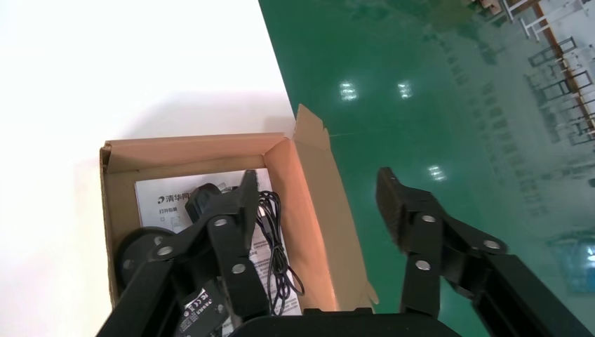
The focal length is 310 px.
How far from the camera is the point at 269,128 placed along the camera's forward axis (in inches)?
15.62

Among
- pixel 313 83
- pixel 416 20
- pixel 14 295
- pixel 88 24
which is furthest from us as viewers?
pixel 416 20

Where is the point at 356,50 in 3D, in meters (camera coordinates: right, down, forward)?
(0.303, -0.653, 1.637)

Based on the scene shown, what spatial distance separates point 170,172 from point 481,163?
6.086 feet

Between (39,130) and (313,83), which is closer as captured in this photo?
(39,130)

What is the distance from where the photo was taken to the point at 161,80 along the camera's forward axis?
0.324m

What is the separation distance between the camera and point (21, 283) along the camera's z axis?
221 mm

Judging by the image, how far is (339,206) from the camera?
1.430 ft

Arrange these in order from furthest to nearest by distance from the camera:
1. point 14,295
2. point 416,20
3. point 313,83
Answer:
point 416,20, point 313,83, point 14,295

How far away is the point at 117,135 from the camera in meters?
0.284

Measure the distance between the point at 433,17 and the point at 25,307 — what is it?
99.75 inches

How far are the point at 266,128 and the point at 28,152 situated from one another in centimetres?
23.5

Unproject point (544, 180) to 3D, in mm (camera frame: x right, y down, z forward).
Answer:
(1470, 49, 1815)

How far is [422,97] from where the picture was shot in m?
1.707

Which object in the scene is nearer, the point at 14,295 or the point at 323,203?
the point at 14,295

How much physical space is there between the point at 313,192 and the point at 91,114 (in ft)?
0.766

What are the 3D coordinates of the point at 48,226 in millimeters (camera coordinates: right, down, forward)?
(-197, 43, 238)

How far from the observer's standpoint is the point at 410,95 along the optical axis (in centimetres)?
166.8

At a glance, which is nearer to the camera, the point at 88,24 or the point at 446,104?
the point at 88,24

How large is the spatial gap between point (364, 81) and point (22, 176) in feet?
4.989

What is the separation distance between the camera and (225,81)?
37.3 centimetres

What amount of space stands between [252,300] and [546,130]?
2.753 metres

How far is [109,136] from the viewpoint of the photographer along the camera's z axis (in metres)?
0.280
